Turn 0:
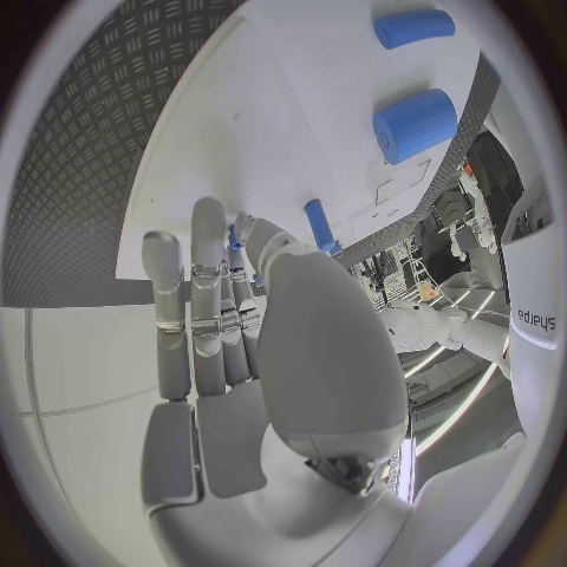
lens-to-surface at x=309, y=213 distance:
137 mm
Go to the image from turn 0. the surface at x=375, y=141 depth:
101 mm
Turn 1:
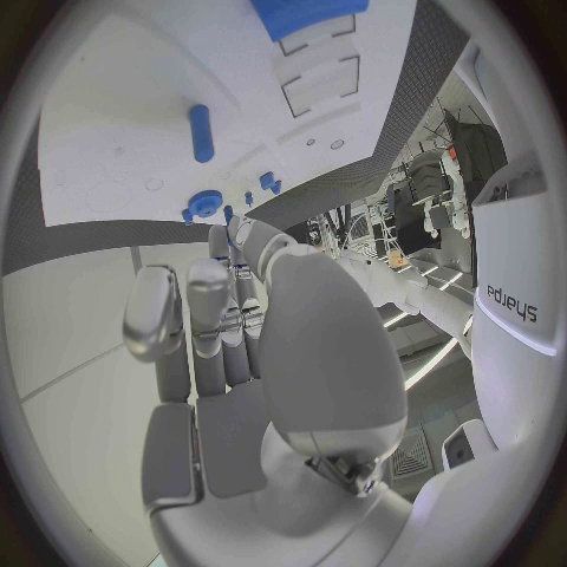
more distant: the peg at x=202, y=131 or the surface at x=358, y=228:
The surface at x=358, y=228
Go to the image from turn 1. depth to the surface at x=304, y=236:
1809 mm
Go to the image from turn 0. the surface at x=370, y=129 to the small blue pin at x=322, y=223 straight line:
78 mm
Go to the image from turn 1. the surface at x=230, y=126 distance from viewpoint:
130 mm
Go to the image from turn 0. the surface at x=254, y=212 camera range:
142 mm
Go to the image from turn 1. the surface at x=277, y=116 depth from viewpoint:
135 mm
